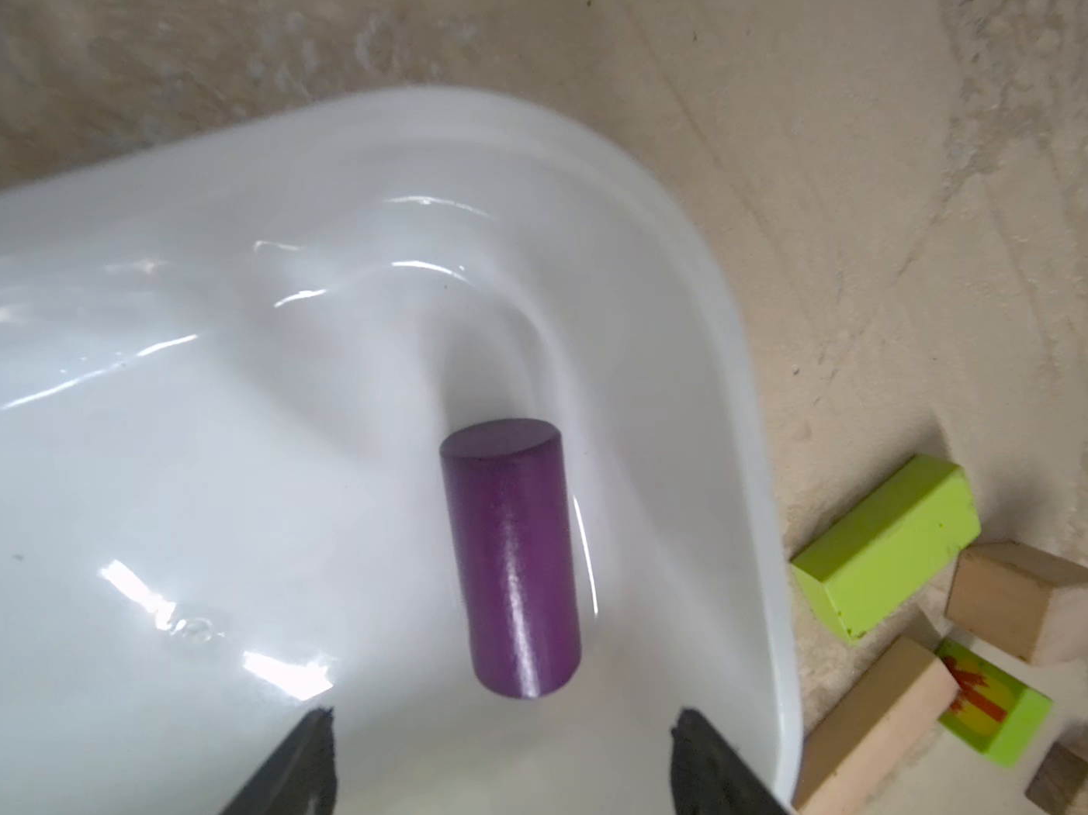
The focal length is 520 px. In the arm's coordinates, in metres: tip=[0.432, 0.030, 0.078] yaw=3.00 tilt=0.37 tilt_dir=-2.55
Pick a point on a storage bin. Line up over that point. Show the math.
Storage bin: at (109, 471)
Spot straight below the gripper: (469, 629)
Error right in the picture: about -0.078 m
Error up in the picture: about 0.037 m
Picture right, in the arm's axes = (cos(yaw), sin(yaw)) = (cos(3.00), sin(3.00)) = (-0.990, 0.141)
Picture up, in the arm's axes = (-sin(yaw), cos(yaw)) = (-0.141, -0.990)
Move = error right * picture right + error up * picture up = -0.078 * (-0.990, 0.141) + 0.037 * (-0.141, -0.990) = (0.072, -0.048) m
Target = tip + move = (0.432, 0.030) + (0.072, -0.048) = (0.504, -0.018) m
Length of the move = sqrt(0.072^2 + (-0.048)^2) = 0.087 m
Lined up already (within 0.02 m)? 0.087 >= 0.02, so no
